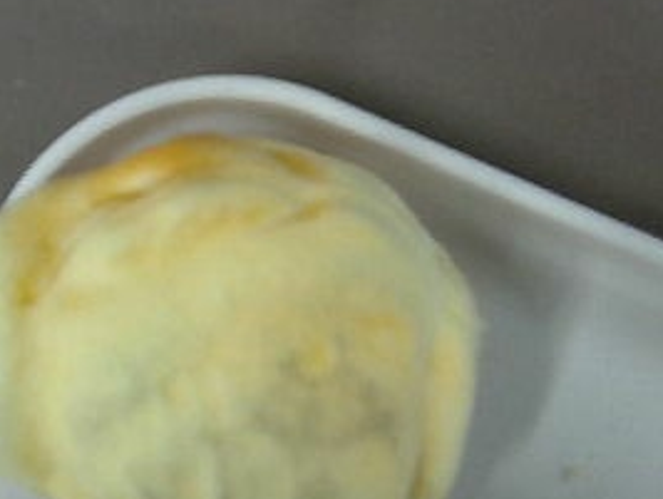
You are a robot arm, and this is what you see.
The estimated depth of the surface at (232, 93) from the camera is 15.5 centimetres.
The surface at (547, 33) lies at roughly 17.2 centimetres from the camera.
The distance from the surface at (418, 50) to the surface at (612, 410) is 6.1 centimetres.
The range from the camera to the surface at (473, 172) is 16.4 centimetres.
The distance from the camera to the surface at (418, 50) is 17.0 centimetres.
